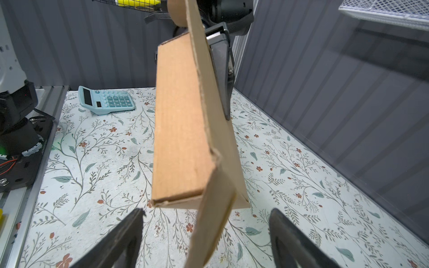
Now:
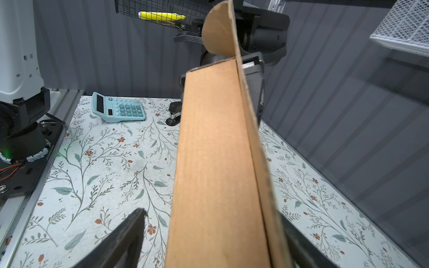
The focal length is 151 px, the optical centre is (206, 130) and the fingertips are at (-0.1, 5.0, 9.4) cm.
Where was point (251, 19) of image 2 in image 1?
out of view
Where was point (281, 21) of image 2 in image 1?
out of view
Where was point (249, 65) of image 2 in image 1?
[215, 35]
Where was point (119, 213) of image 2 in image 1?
[119, 193]
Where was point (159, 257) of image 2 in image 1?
[160, 225]
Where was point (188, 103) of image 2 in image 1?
[161, 72]
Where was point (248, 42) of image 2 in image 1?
[216, 13]
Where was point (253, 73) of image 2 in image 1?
[218, 41]
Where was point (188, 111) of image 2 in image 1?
[161, 79]
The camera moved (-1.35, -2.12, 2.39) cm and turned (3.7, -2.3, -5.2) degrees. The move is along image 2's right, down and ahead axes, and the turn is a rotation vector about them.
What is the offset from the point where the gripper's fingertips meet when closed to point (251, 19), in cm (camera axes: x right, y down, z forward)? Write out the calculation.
In image 1: out of view, so can't triangulate
Depth by eye ~ 20.7 cm
Right of the camera ~ 6.2 cm
Down from the camera ~ -14.3 cm
Offset = (right, down, depth) - fingertips = (6.2, -14.3, 20.7) - (-0.1, 5.0, 9.4) = (6.3, -19.3, 11.3) cm
If I closed now, would that point be between the fingertips? no
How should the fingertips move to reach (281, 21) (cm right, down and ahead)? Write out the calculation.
In image 1: out of view, so can't triangulate
Depth by eye ~ 21.3 cm
Right of the camera ~ 10.7 cm
Down from the camera ~ -14.4 cm
Offset = (right, down, depth) - fingertips = (10.7, -14.4, 21.3) - (-0.1, 5.0, 9.4) = (10.8, -19.4, 11.9) cm
If I closed now, would that point be between the fingertips? no
